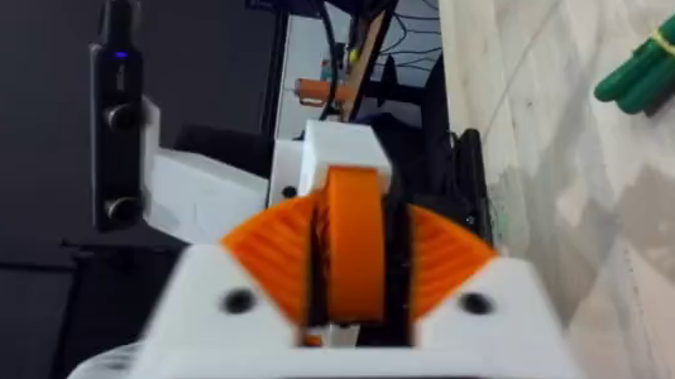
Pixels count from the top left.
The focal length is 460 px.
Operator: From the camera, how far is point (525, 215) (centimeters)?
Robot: 36.0cm.
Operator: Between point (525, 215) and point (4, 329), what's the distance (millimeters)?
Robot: 2047mm.
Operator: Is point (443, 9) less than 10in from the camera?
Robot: No.
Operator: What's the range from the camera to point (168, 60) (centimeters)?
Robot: 239.1cm.
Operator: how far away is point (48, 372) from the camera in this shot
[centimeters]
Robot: 175.5cm.
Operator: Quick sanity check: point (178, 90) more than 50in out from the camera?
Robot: Yes.
